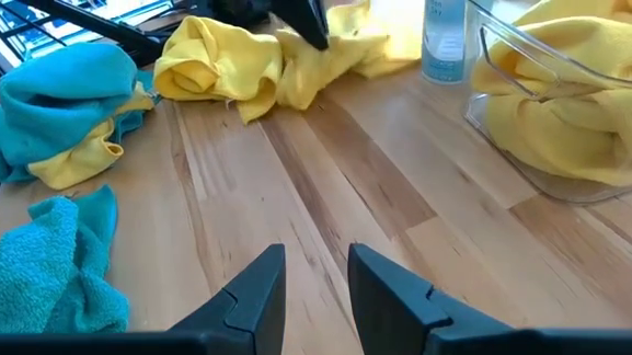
[INFO] axial distance tip to the bottle seen at [445, 43]: 27.5 centimetres.
[INFO] TCP correction for the teal towel seen at [68, 90]: Left by 23.5 centimetres / up by 3.2 centimetres.
[INFO] the yellow towel seen at [261, 64] approach depth from fingertips: 38.1 centimetres.
[INFO] required lateral move for the yellow towel seen at [261, 64]: Left.
[INFO] side offset from the jaws to the bottle seen at [445, 43]: Right by 13.9 centimetres.
